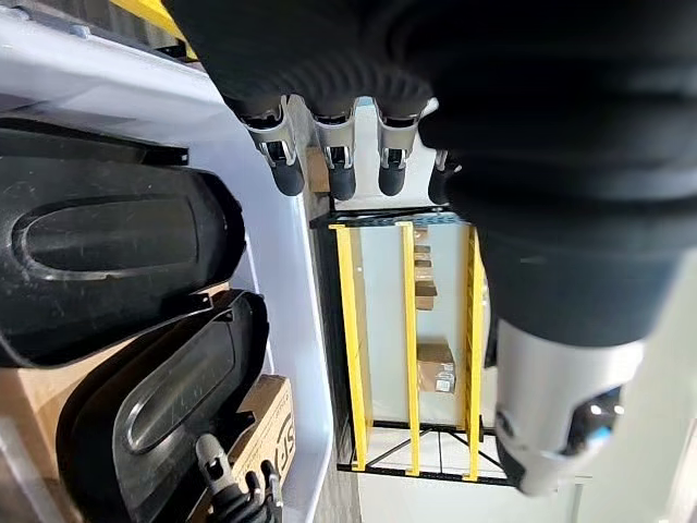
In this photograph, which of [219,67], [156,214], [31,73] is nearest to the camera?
[219,67]

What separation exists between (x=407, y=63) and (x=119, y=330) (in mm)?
370

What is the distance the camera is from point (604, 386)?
0.061 m

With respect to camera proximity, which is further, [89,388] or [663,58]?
[89,388]

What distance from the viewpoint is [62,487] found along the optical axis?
288mm

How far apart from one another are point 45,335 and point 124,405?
3.46 inches

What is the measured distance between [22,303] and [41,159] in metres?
0.116

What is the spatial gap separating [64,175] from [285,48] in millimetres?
325

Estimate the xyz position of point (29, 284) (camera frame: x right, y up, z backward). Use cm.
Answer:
(-25.3, -0.3, -26.4)

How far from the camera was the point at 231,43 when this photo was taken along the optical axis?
0.072 metres

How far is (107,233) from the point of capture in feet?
1.074

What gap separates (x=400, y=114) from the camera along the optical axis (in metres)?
0.136

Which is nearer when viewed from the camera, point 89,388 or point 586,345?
point 586,345

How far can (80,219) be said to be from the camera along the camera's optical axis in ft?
0.994

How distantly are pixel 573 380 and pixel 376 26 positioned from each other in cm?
7.1

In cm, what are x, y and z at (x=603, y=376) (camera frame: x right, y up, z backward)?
(4.3, -1.7, -6.0)

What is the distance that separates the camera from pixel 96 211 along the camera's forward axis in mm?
318

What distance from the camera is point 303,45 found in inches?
2.68

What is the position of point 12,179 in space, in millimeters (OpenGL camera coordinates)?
(-257, 76, -253)

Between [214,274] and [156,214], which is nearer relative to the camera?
[156,214]

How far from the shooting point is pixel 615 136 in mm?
44

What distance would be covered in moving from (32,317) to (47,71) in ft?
0.593

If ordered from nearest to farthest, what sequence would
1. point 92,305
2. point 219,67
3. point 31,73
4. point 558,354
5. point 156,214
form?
point 558,354
point 219,67
point 31,73
point 92,305
point 156,214
